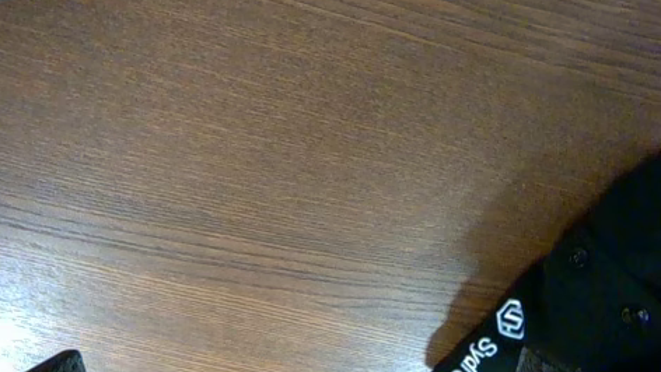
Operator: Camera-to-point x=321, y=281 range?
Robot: 11.5 inches
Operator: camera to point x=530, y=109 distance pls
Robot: 10.9 inches
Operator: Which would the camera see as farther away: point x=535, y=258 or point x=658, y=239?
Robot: point x=535, y=258
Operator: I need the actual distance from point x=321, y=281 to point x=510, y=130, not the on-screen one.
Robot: 5.8 inches
